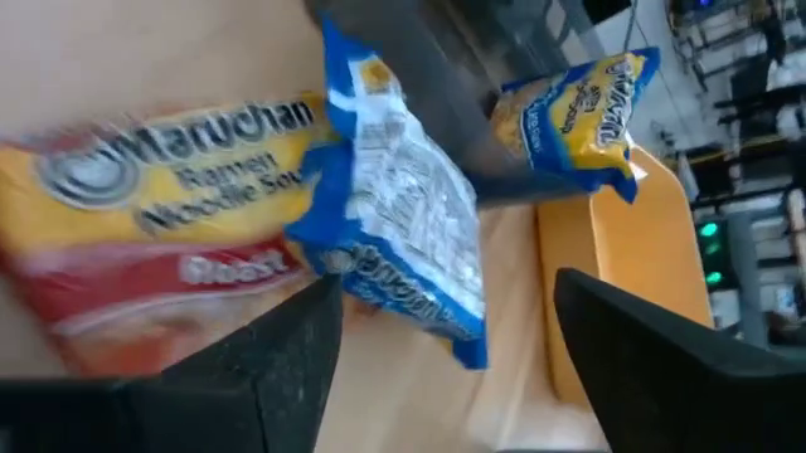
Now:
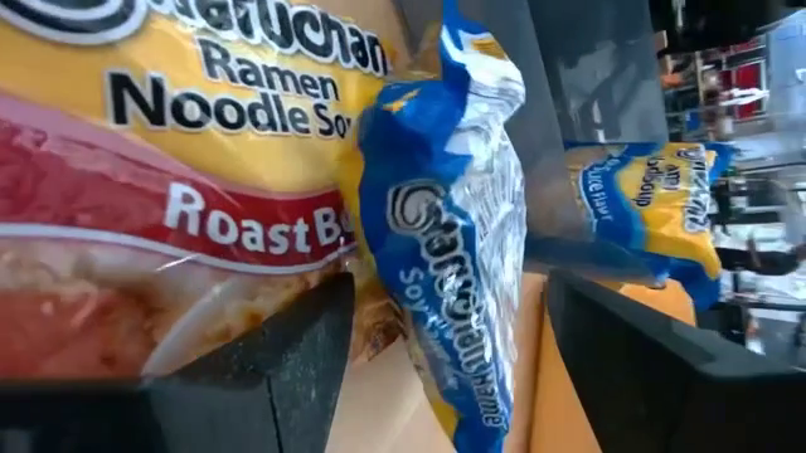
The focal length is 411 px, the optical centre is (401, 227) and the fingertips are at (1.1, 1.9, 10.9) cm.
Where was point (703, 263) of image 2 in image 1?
[620, 167]
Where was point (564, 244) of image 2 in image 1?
[510, 182]
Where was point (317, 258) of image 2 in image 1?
[294, 271]
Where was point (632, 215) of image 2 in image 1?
[558, 143]
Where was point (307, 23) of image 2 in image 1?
[242, 122]
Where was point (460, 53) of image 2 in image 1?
[349, 100]
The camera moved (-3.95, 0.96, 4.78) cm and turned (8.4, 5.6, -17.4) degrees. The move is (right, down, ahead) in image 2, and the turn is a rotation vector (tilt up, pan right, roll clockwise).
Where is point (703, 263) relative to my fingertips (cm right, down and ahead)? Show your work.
Match in image 1: (620, 167)
Lens distortion: small
With the camera's turn undone = (620, 167) rotated by (-8.4, -5.6, 17.4) degrees = (570, 287)
Shift in x = 570 - 703 = -133 px
Pixels from centre = 570 - 401 = 169 px
Depth = (focal length * move right - pixels from centre * move ahead) / shift = (411 * (-3.95) - 169 * 4.78) / (-133) = (-1623.45 - 807.82) / (-133) = -2431.27 / (-133) = 18.3 cm
Right of the camera ≈ 13.6 cm
Down from the camera ≈ 1.6 cm
From the fingertips = (right, down, depth) - fingertips = (13.6, 1.6, 18.3) - (1.1, 1.9, 10.9) = (12.5, -0.3, 7.4) cm
If I closed now, would that point be between the fingertips? no
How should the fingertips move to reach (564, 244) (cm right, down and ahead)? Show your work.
Match in image 1: (510, 182)
Lens distortion: small
With the camera's turn undone = (510, 182) rotated by (-8.4, -5.6, 17.4) degrees = (468, 270)
Shift in x = 468 - 564 = -96 px
Pixels from centre = 468 - 401 = 67 px
Depth = (focal length * move right - pixels from centre * move ahead) / shift = (411 * (-3.95) - 67 * 4.78) / (-96) = (-1623.45 - 320.26) / (-96) = -1943.71 / (-96) = 20.2 cm
Right of the camera = (x - centre x) * depth / focal length = (564 - 401) * 20.2 / 411 = 8.0 cm
Down from the camera = (y - centre y) * depth / focal length = (244 - 227) * 20.2 / 411 = 0.8 cm
From the fingertips = (right, down, depth) - fingertips = (8.0, 0.8, 20.2) - (1.1, 1.9, 10.9) = (6.9, -1.1, 9.3) cm
If I closed now, would that point be between the fingertips? no
